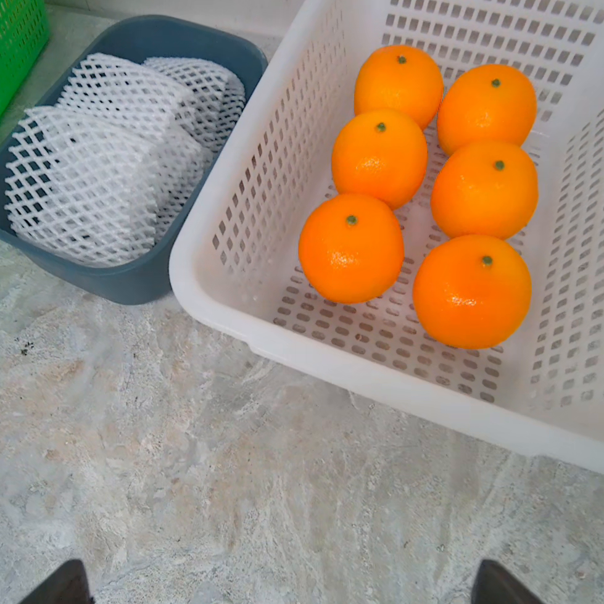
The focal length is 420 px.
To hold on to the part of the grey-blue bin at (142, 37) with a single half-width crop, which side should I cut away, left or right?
right
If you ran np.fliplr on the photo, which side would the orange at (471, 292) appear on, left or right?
left
